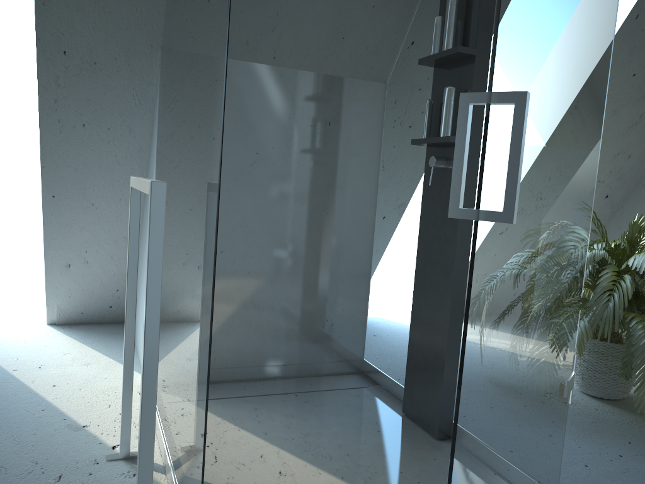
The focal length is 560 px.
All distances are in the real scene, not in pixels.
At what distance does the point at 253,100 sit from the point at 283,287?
82 centimetres

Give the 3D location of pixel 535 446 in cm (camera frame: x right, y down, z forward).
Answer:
(45, 43, 117)

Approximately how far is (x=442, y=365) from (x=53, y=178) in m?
1.83

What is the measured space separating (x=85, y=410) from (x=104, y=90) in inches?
48.8

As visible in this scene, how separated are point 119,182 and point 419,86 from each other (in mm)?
1409

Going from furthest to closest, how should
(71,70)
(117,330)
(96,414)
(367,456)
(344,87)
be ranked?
(117,330), (344,87), (71,70), (96,414), (367,456)

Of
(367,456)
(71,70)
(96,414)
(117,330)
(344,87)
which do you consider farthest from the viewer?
(117,330)

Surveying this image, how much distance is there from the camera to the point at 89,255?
2822 millimetres

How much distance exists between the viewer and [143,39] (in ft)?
7.04

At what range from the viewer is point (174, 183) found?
1713mm

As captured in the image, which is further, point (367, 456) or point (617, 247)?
point (617, 247)

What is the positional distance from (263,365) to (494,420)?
178cm

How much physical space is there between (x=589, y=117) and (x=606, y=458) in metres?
1.32

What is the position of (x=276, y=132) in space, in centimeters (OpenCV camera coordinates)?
(-20, -47, 240)

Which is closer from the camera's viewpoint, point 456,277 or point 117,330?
point 456,277

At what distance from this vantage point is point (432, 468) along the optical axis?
1.81 meters

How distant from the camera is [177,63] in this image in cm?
173

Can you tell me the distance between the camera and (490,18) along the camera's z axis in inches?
74.1

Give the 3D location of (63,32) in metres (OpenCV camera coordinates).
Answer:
(-0.95, -0.77, 2.05)

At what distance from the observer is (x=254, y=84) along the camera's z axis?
2343 mm

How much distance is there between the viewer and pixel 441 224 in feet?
6.66

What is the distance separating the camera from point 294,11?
222 centimetres

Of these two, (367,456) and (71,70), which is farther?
(71,70)
